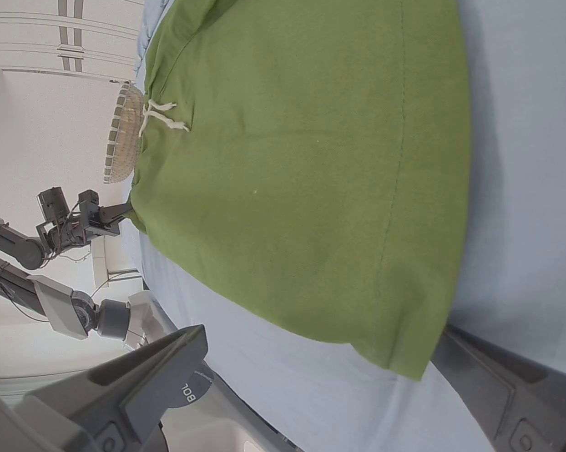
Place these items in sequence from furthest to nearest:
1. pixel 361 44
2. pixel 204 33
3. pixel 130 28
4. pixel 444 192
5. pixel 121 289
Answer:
pixel 121 289, pixel 130 28, pixel 204 33, pixel 361 44, pixel 444 192

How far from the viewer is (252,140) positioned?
0.131 m

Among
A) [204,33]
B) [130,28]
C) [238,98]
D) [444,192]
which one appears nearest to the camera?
[444,192]

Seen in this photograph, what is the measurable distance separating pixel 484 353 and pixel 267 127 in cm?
13.5

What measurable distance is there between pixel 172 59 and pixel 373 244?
1.096 feet

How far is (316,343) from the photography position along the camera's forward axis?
0.357 ft

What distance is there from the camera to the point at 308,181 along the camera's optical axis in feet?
0.325

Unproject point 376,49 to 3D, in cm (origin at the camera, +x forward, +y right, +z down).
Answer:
(7.2, 3.5, -6.8)

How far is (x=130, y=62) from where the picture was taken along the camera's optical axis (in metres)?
1.602

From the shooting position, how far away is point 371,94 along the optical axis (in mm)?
77

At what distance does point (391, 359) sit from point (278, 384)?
0.320 feet

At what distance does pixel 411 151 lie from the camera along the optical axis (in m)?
0.065

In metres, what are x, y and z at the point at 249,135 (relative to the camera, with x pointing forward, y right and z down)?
(0.134, -0.021, -0.053)

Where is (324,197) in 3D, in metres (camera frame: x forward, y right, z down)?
(0.092, 0.016, -0.011)

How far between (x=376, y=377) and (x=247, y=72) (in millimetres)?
181

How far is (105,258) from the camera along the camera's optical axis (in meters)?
2.789

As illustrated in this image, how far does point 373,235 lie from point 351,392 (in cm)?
7.6

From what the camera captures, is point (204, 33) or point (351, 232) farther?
point (204, 33)

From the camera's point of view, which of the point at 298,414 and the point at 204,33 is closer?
the point at 298,414

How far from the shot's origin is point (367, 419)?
0.282ft

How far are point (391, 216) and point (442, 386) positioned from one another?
64 mm

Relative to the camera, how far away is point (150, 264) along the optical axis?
1.362 feet
